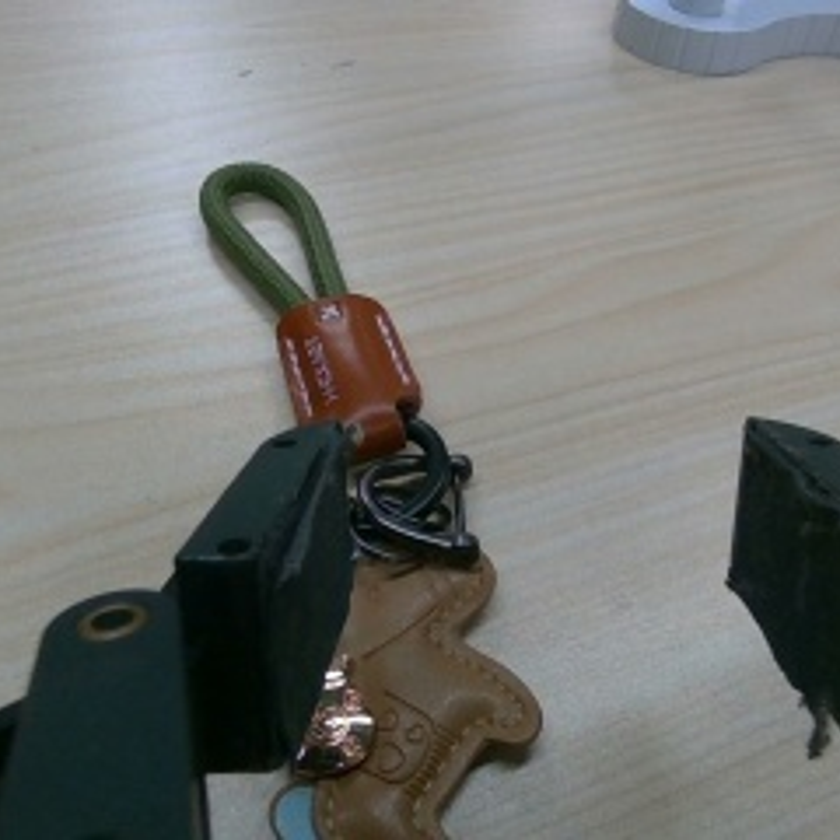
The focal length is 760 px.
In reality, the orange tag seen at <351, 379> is 2.4 centimeters wide.
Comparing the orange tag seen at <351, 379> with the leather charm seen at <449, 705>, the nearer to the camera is the leather charm.
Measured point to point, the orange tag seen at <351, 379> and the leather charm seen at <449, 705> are 6.5 centimeters apart.
